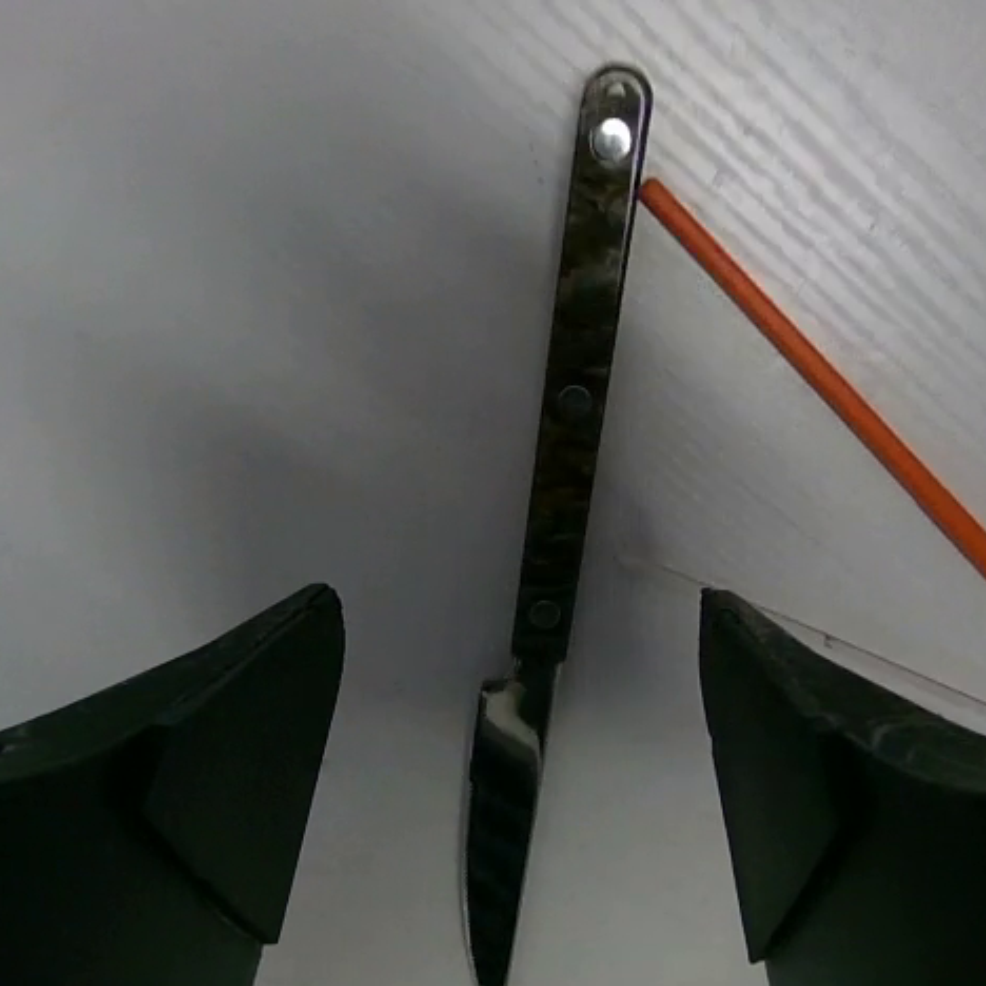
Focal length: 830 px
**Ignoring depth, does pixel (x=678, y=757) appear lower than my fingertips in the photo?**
Yes.

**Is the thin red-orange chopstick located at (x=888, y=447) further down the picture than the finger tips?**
No.

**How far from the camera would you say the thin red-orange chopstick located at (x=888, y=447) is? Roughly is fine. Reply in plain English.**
Its depth is about 167 mm.

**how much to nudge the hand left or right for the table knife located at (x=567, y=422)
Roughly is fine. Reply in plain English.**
9 mm right.

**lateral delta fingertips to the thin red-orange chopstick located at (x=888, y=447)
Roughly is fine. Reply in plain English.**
Should be 74 mm right.

